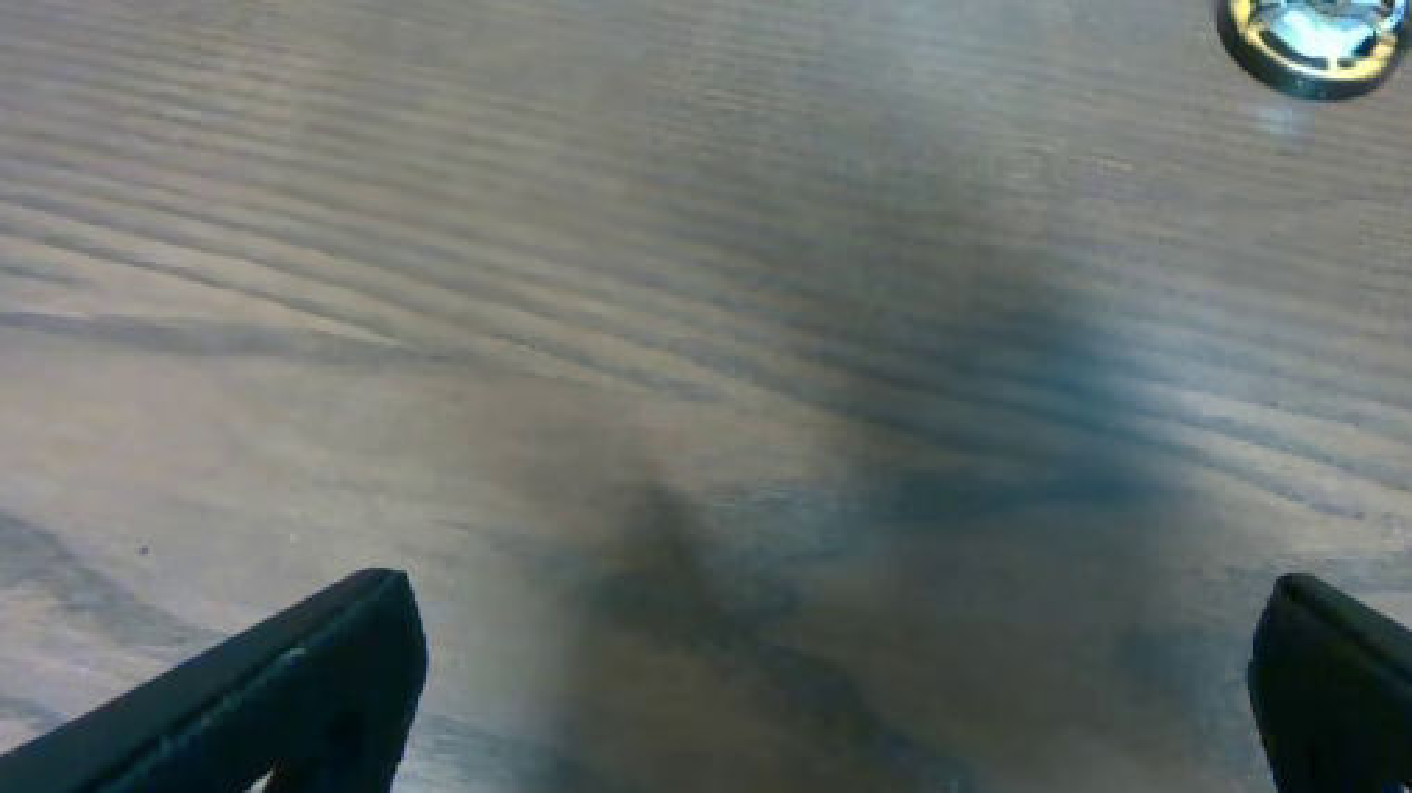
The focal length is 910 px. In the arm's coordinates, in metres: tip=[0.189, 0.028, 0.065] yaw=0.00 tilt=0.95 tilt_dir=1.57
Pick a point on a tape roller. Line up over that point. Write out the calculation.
Tape roller: pixel (1321, 4)
Spot straight below the gripper: (823, 691)
Offset right in the picture ~ 0.122 m
Offset up in the picture ~ 0.158 m
Picture right, in the arm's axes = (cos(yaw), sin(yaw)) = (cos(0.00), sin(0.00)) = (1.000, 0.000)
Picture up, in the arm's axes = (-sin(yaw), cos(yaw)) = (0.000, 1.000)
Move = offset right * picture right + offset up * picture up = 0.122 * (1.000, 0.000) + 0.158 * (0.000, 1.000) = (0.122, 0.158) m
Target = tip + move = (0.189, 0.028) + (0.122, 0.158) = (0.311, 0.186) m
Distance to move = sqrt(0.122**2 + 0.158**2) = 0.200 m
Lined up before the move (within 0.02 m)? 0.200 >= 0.02, so no
